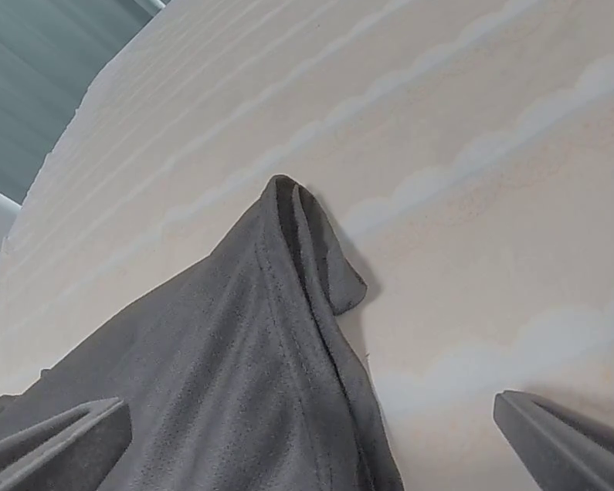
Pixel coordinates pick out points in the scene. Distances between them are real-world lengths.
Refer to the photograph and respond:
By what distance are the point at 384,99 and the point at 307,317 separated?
0.125 m

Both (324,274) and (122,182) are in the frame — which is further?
(122,182)

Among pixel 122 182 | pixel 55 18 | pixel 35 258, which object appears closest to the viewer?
pixel 122 182

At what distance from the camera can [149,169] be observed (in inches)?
14.62

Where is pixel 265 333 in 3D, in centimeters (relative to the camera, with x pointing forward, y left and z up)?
(14.1, 1.5, -3.1)

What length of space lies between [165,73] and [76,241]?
28.0 centimetres

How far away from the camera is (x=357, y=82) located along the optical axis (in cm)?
22.2

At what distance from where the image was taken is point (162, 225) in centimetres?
29.2

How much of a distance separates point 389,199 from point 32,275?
0.526 meters

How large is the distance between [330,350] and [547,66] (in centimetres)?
14.3

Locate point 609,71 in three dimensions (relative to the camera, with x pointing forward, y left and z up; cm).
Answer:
(12.2, -11.7, 6.4)

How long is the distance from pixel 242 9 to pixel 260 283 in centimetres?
44.5

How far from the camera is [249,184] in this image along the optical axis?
0.242 metres

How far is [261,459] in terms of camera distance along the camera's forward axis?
12.3 centimetres

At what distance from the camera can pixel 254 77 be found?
31.7cm

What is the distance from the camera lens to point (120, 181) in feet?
1.362

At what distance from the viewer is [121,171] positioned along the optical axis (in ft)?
1.407

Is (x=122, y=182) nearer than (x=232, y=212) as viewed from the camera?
No

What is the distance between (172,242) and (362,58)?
0.176 meters

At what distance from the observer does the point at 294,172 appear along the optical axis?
22.0cm

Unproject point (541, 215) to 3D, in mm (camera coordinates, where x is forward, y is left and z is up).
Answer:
(121, -78, 9)

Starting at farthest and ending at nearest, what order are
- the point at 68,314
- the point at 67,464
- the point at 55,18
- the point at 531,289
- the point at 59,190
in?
the point at 55,18, the point at 59,190, the point at 68,314, the point at 531,289, the point at 67,464

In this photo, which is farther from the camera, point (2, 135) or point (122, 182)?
point (2, 135)
